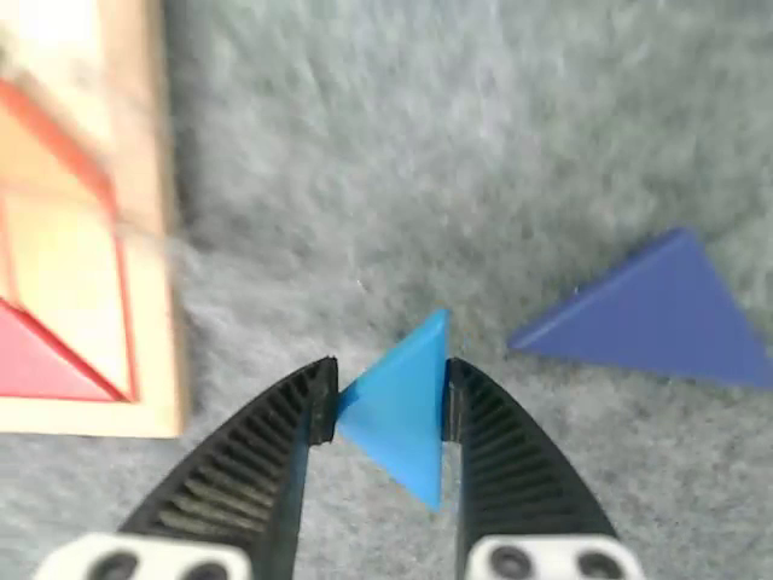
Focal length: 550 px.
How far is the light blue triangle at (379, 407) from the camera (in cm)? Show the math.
Real size ≈ 2.3 cm
Edge pixels: (337, 405), (441, 410)
Size in the image = √((441 − 337)² + (410 − 405)²) = 104 px
Depth = focal length × real size ÷ size in the image = 550 × 2.3 ÷ 104 = 12.2 cm
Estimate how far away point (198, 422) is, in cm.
15.0
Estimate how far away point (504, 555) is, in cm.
7.4
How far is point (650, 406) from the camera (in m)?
0.146
